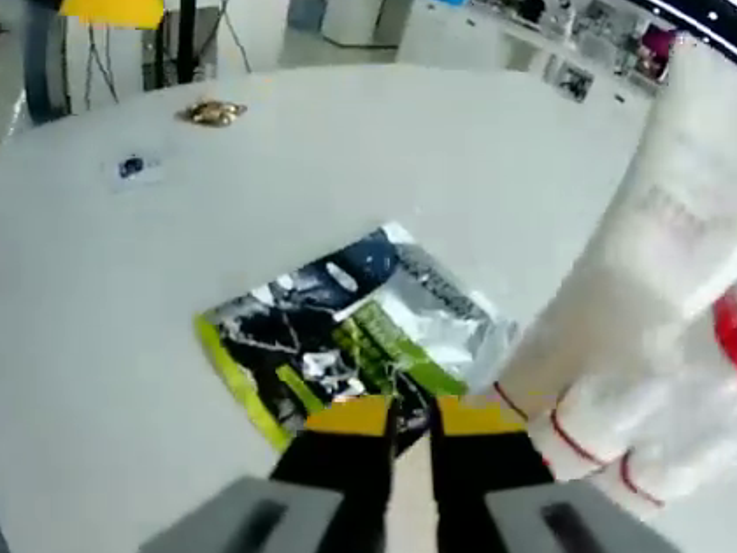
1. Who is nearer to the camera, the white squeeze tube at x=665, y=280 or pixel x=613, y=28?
the white squeeze tube at x=665, y=280
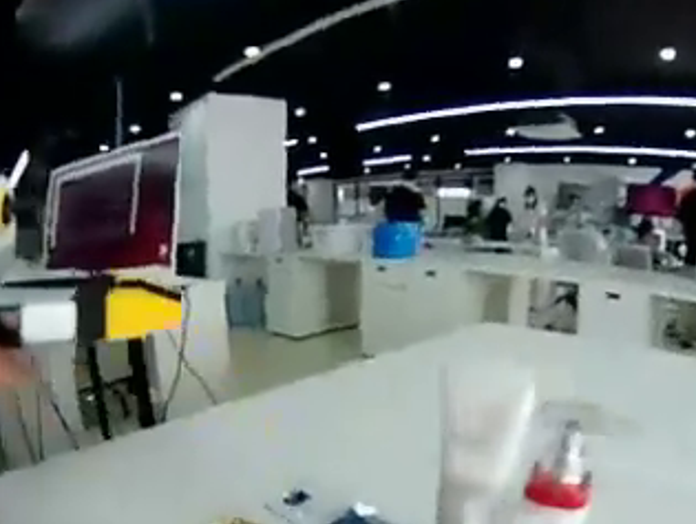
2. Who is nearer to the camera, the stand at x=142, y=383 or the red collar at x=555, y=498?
the red collar
